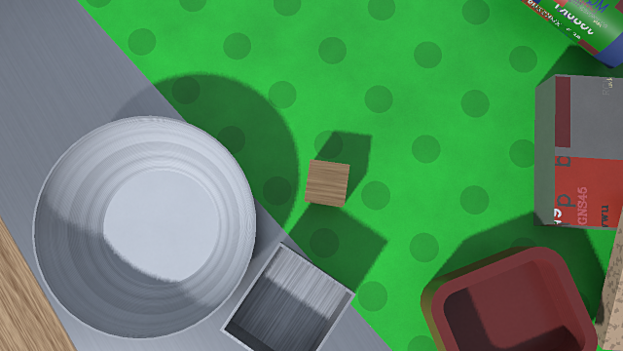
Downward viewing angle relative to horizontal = 83°
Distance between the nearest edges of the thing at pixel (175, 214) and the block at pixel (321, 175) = 3.4 cm
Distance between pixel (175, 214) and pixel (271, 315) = 9.5 cm
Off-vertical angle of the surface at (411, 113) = 90°
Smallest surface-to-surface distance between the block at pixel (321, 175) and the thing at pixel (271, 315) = 3.2 cm
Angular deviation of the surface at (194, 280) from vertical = 51°
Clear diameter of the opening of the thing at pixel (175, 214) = 13.6 cm
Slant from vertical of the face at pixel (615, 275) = 1°
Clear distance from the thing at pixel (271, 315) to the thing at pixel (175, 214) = 0.6 cm
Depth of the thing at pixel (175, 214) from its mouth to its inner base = 3.7 cm
